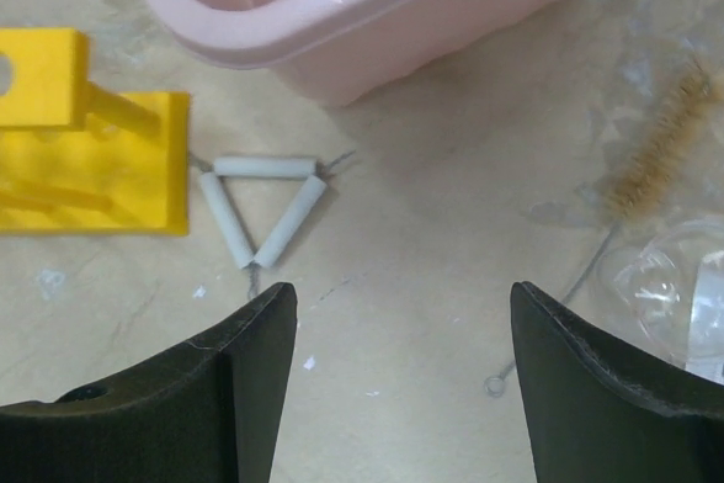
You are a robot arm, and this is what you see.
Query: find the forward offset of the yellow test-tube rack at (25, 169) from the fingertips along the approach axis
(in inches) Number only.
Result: 4.8
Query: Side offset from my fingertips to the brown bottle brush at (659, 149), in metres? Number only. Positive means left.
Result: -0.135
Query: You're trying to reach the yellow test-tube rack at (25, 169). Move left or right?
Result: left
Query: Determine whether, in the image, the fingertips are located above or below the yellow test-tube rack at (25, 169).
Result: Below.
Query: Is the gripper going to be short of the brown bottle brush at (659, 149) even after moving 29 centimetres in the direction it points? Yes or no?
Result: No.
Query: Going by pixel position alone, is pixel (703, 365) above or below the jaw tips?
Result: Below.
